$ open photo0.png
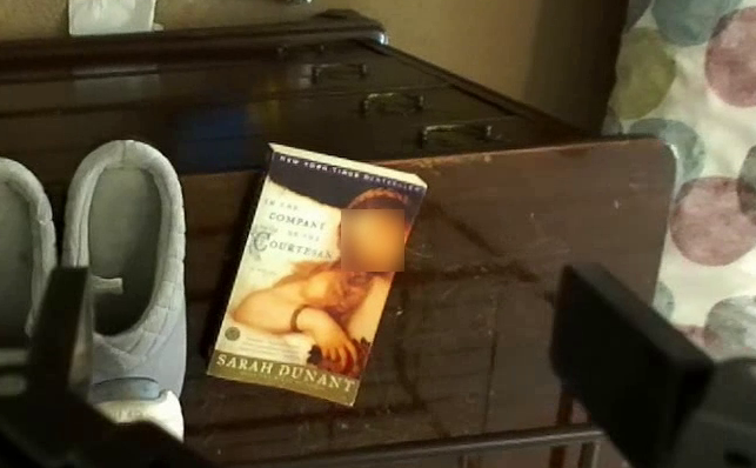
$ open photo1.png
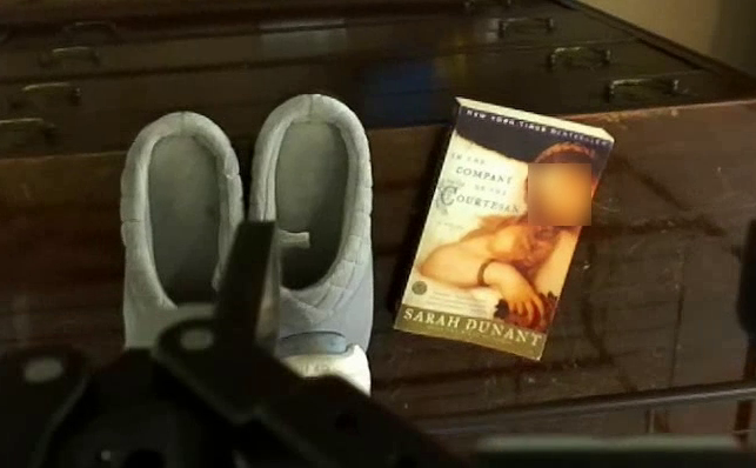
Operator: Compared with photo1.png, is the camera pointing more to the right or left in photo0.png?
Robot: Right.
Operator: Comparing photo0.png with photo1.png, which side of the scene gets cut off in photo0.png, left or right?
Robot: Left.
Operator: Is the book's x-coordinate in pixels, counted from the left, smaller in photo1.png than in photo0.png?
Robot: No.
